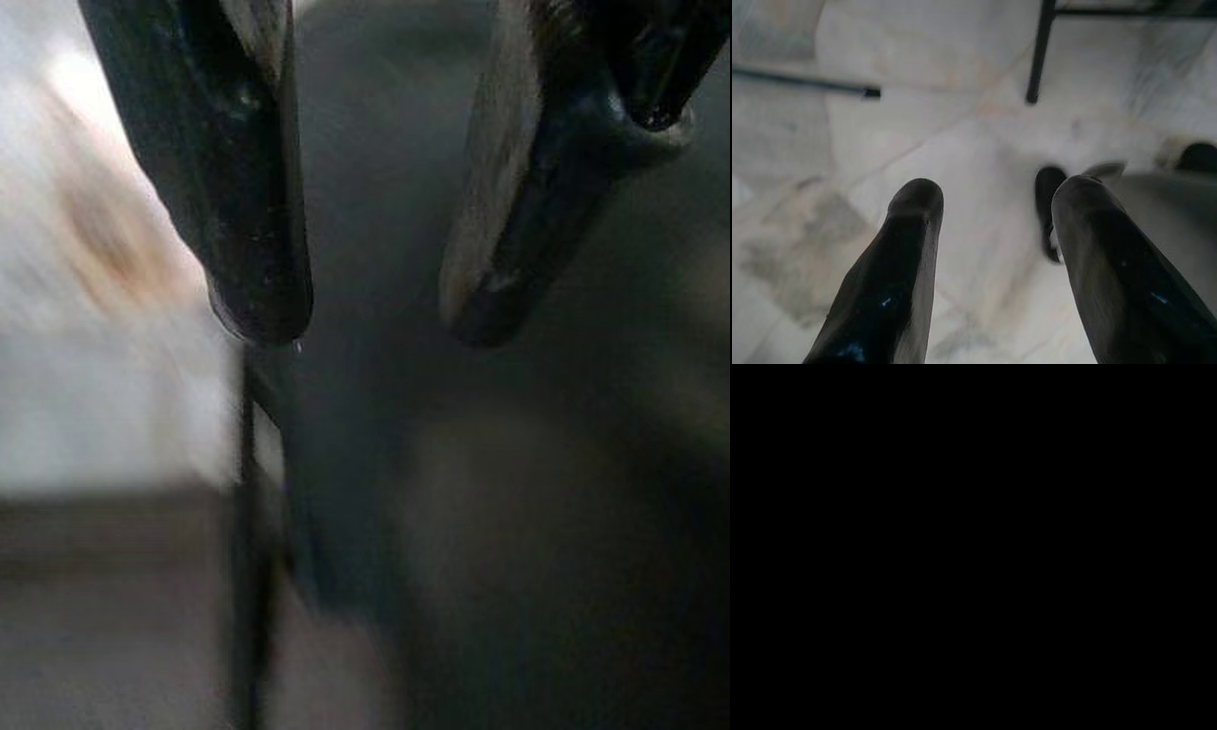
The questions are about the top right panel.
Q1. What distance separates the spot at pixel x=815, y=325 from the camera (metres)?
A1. 0.695

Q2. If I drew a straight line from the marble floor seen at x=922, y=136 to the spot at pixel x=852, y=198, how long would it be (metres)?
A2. 0.201

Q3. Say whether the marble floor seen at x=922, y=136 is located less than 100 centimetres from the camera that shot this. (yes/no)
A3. Yes

